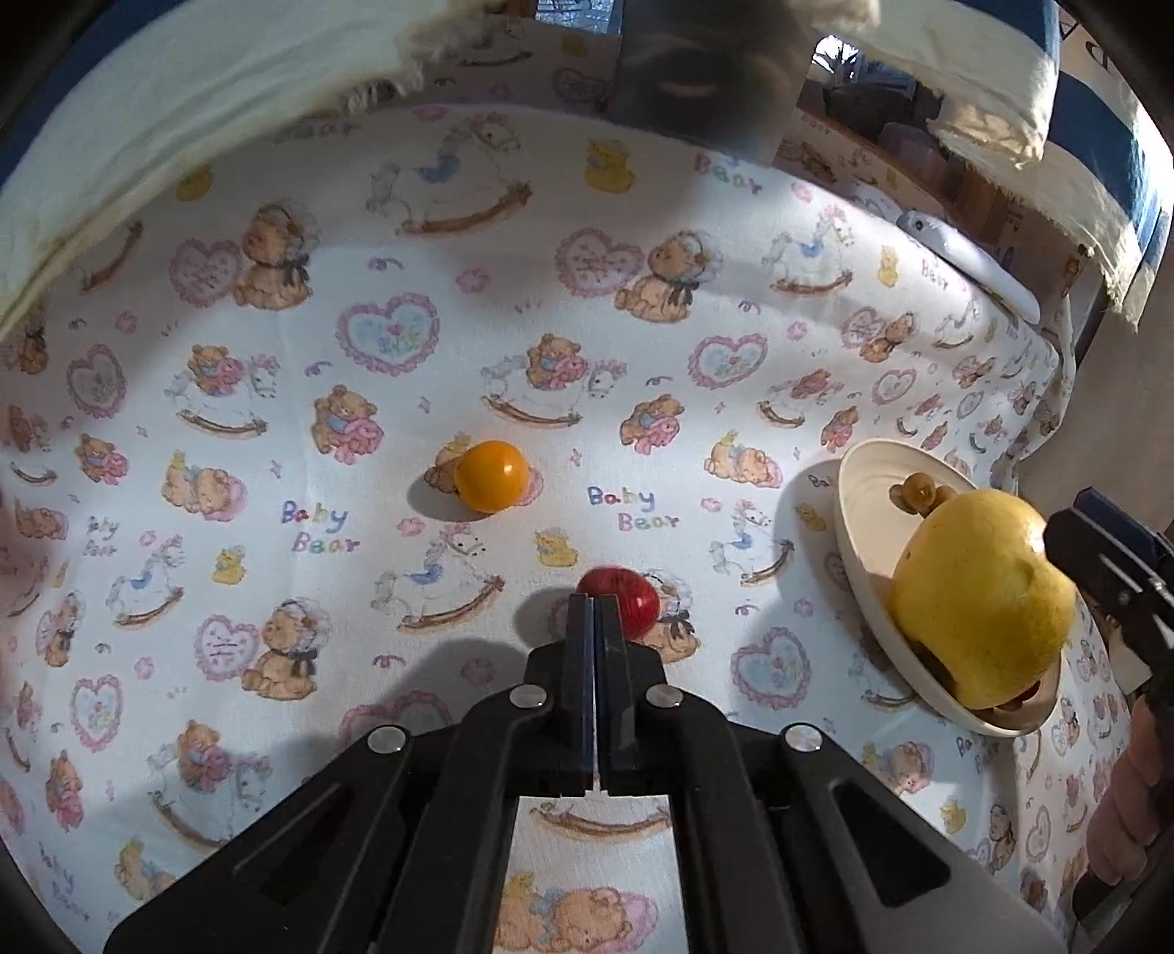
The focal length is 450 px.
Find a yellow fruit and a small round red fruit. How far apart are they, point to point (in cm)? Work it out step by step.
Yellow fruit: at (939, 597), depth ≈ 11.4 cm
Small round red fruit: at (637, 597), depth ≈ 13.5 cm
Gap across the image ≈ 10.4 cm
Depth gap = 13.5 - 11.4 = 2.1 cm
Total distance = √(gap across the image² + depth gap²) = √(10.4² + 2.1²) = 10.6 cm
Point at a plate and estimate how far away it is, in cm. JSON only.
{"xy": [874, 531], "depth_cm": 20.4}
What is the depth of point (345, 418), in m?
0.157
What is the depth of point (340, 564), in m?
0.148
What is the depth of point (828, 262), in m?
0.143
